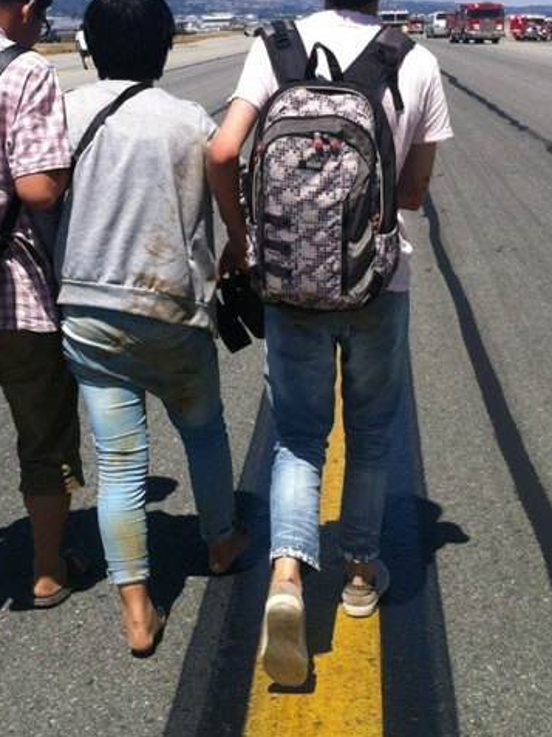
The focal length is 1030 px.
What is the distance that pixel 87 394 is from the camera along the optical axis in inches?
119

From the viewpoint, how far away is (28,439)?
3156 millimetres

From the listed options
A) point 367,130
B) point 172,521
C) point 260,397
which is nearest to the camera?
point 367,130

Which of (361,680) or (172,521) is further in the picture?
(172,521)

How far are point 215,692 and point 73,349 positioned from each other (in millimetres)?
1038

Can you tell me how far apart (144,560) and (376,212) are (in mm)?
1223

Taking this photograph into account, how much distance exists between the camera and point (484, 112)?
2032 centimetres

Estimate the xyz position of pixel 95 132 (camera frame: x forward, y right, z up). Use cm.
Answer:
(278, -49, 64)

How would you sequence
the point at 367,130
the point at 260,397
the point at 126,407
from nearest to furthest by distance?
the point at 367,130, the point at 126,407, the point at 260,397

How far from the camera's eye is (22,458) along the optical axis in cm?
319

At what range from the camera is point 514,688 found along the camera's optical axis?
2.82 meters

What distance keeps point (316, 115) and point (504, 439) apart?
2393 mm

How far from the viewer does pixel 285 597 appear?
9.01 feet

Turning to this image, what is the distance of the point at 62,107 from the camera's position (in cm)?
281

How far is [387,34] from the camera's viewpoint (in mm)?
2715

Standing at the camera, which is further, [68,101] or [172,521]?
[172,521]

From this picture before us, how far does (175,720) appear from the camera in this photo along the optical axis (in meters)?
2.72

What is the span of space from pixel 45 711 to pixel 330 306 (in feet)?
4.33

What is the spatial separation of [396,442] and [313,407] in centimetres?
169

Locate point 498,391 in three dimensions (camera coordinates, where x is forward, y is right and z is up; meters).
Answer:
(5.16, 1.11, -0.11)

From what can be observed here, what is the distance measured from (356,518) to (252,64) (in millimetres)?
1372

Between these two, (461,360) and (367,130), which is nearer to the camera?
(367,130)

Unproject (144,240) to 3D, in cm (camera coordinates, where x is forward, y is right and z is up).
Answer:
(283, -36, 35)
